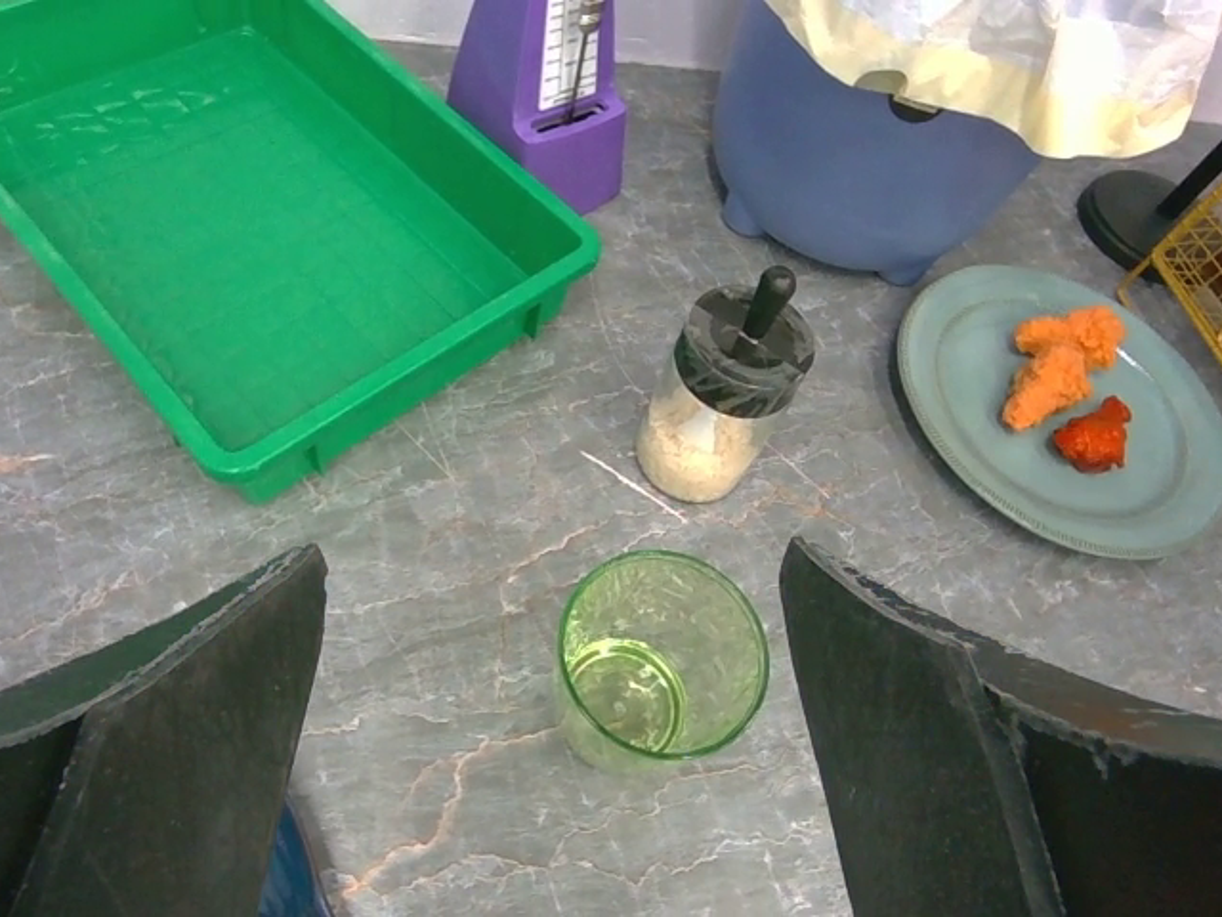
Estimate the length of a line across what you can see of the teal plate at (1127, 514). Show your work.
Real size ≈ 21.5 cm
Edges: (919, 298), (1210, 524)
Size in the image = sqrt((1210 - 919)^2 + (524 - 298)^2) = 368 px
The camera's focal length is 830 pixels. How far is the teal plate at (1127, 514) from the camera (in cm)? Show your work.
Depth = focal length * real size / size in the image = 830 * 21.5 / 368 = 48.5 cm
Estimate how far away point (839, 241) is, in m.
0.525
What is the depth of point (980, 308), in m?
0.552
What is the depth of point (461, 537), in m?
0.427
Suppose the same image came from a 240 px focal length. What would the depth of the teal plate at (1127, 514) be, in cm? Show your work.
Depth = focal length * real size / size in the image = 240 * 21.5 / 368 = 14.0 cm
